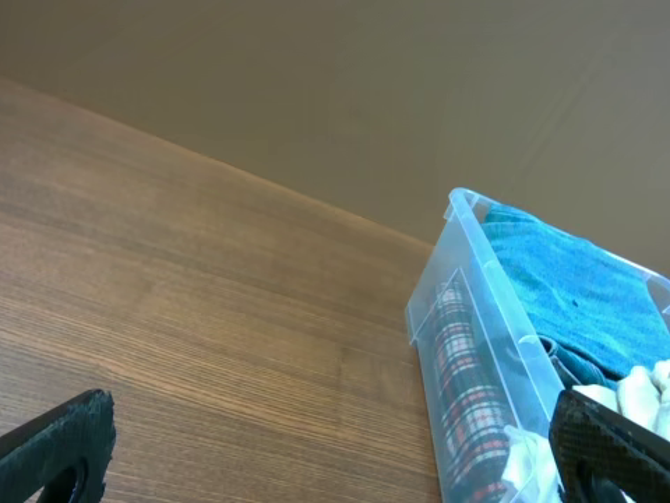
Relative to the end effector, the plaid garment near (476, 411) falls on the right.
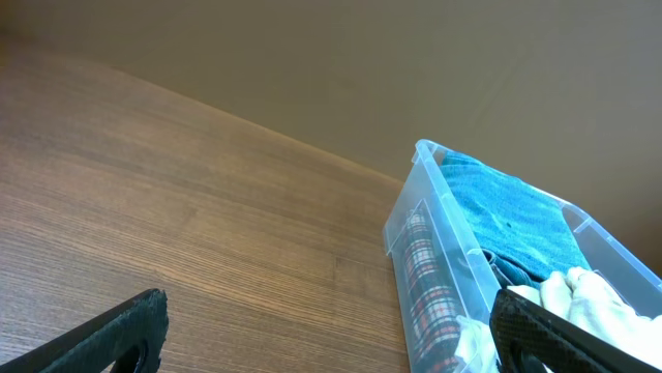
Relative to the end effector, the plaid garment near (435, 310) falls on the right.
